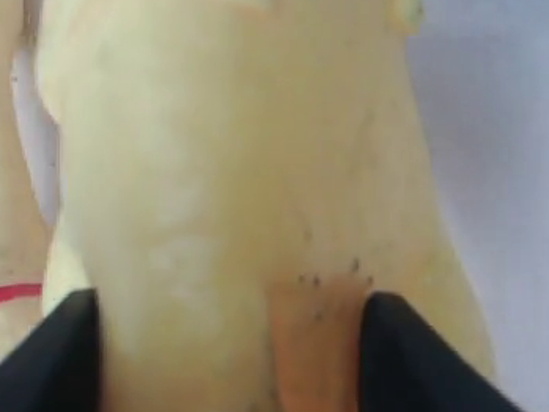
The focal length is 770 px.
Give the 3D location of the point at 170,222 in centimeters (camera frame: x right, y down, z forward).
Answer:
(-1.4, 0.2, 10.4)

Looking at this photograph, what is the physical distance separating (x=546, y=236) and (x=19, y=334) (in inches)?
5.29

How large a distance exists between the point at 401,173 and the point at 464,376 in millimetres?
48

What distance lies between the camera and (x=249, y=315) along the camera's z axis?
0.104m

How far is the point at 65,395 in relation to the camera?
91mm

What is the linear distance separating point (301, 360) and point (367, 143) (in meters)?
0.037

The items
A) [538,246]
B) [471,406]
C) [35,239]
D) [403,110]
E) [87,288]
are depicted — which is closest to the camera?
[471,406]

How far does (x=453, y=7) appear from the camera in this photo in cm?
21.0

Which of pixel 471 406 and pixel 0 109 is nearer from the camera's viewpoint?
pixel 471 406

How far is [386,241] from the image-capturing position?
128 millimetres

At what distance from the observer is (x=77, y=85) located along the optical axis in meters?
0.112

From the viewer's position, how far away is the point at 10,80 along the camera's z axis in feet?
0.842

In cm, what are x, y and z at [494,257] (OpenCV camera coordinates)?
(5.5, 1.2, 20.1)

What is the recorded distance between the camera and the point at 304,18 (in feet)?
0.387

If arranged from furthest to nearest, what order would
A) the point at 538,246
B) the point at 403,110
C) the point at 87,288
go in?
the point at 538,246 → the point at 403,110 → the point at 87,288

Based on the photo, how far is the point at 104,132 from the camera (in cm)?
10.8

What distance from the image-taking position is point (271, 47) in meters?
0.113

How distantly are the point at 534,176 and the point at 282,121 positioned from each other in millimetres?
106

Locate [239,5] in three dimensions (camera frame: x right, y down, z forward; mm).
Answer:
(-5, -29, 111)

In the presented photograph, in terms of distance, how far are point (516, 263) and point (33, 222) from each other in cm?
14.0

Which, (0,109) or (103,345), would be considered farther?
(0,109)

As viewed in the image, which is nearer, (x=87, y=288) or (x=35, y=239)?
(x=87, y=288)

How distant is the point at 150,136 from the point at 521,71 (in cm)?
12.7
